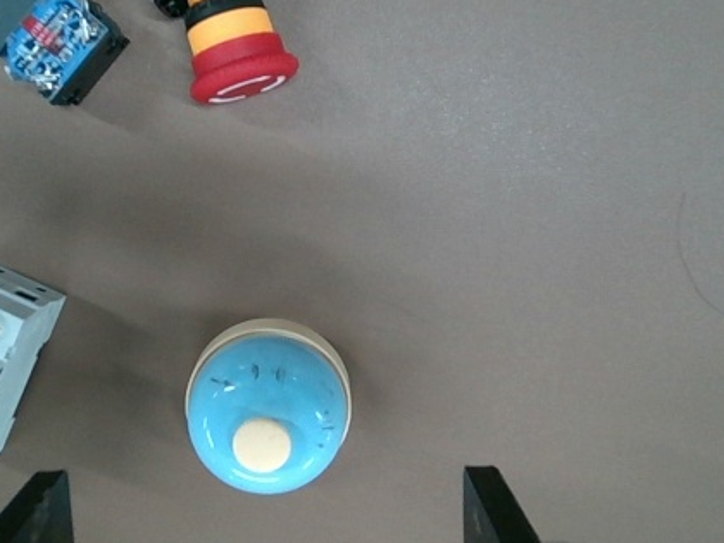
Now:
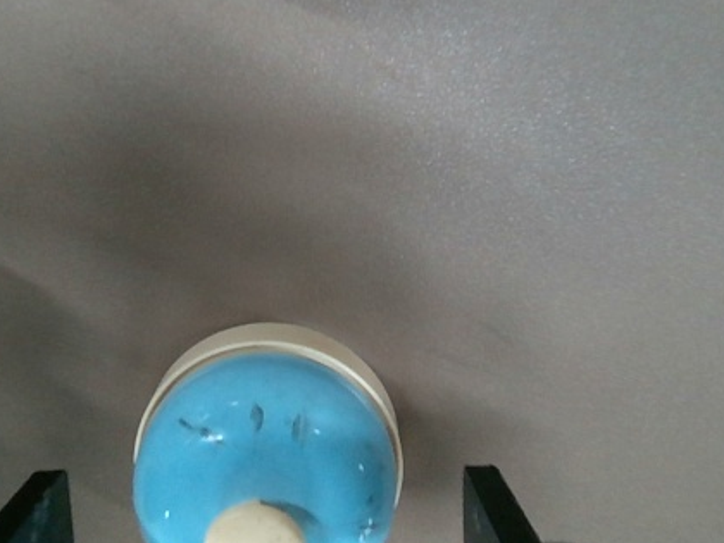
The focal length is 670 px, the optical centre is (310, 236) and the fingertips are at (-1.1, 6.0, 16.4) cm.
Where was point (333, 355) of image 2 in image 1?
[299, 333]
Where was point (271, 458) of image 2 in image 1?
[266, 394]
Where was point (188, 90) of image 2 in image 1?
[194, 181]
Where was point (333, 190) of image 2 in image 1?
[288, 232]
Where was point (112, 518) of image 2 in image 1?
[175, 455]
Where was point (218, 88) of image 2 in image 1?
[212, 178]
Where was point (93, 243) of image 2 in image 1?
[146, 283]
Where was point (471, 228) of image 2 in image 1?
[375, 246]
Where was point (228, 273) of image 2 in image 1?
[230, 291]
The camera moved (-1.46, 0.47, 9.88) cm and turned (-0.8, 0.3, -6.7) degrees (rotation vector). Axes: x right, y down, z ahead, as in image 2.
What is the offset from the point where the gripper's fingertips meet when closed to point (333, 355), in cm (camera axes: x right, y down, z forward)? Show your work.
Match in image 1: (299, 333)
Lens distortion: small
With the camera's turn undone = (299, 333) rotated by (0.8, -0.3, 6.7) degrees = (285, 321)
Parallax in x = 285 - 333 = -48 px
Pixels from centre = 285 - 310 = -25 px
Depth = (focal length × move right - pixels from centre × move ahead) / parallax = (670 × (-1.46) - (-25) × 9.88) / (-48) = (-978.2 - (-247)) / (-48) = -731.2 / (-48) = 15.2 cm
Right of the camera = (x - centre x) × depth / focal length = (333 - 310) × 15.2 / 670 = 0.5 cm
Down from the camera = (y - centre y) × depth / focal length = (355 - 236) × 15.2 / 670 = 2.7 cm
From the fingertips = (right, down, depth) - fingertips = (0.5, 2.7, 15.2) - (-1.1, 6.0, 16.4) = (1.6, -3.3, -1.2) cm
Is that point where the fingertips would close? no
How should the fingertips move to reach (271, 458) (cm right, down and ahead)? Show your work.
Match in image 1: (266, 394)
Lens distortion: small
With the camera's turn undone = (266, 394) rotated by (0.8, -0.3, 6.7) degrees = (245, 378)
Parallax in y = 378 - 458 = -80 px
Pixels from centre = 378 - 236 = 142 px
Depth = (focal length × move down - pixels from centre × move ahead) / parallax = (670 × 0.47 - 142 × 9.88) / (-80) = (314.9 - 1402.96) / (-80) = -1088.06 / (-80) = 13.6 cm
Right of the camera = (x - centre x) × depth / focal length = (271 - 310) × 13.6 / 670 = -0.8 cm
Down from the camera = (y - centre y) × depth / focal length = (458 - 236) × 13.6 / 670 = 4.5 cm
From the fingertips = (right, down, depth) - fingertips = (-0.8, 4.5, 13.6) - (-1.1, 6.0, 16.4) = (0.3, -1.5, -2.8) cm
Is that point where the fingertips would close? maybe
